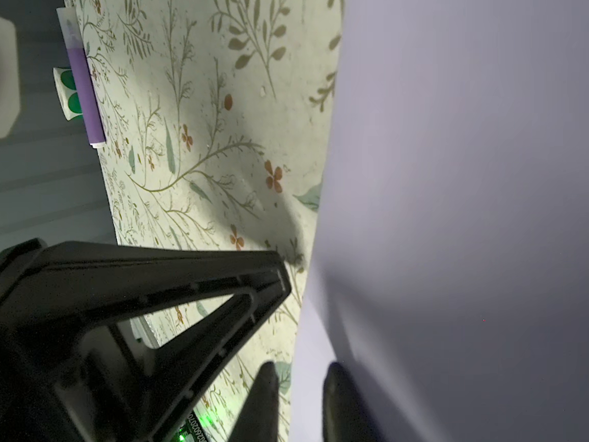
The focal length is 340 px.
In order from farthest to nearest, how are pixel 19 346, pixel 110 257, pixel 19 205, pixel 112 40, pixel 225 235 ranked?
pixel 19 205 → pixel 112 40 → pixel 225 235 → pixel 110 257 → pixel 19 346

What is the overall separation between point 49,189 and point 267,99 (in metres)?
0.481

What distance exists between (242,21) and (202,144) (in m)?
0.071

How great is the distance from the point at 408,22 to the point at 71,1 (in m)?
0.410

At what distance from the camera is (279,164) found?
12.1 cm

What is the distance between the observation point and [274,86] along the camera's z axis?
0.362 ft

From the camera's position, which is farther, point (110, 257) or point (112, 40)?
point (112, 40)

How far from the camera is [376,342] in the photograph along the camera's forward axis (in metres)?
0.093

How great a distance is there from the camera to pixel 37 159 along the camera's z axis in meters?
0.450

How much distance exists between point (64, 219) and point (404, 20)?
0.559 m

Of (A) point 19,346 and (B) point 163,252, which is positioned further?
(B) point 163,252

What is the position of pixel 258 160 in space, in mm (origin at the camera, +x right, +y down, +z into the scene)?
(-14, -22, 133)

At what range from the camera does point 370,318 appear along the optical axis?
94 millimetres

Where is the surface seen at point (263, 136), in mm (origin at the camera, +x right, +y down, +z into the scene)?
(-12, -30, 125)

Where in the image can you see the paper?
(571, 150)

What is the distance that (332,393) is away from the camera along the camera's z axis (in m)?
0.083

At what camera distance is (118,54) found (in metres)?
0.251

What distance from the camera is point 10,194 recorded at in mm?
450
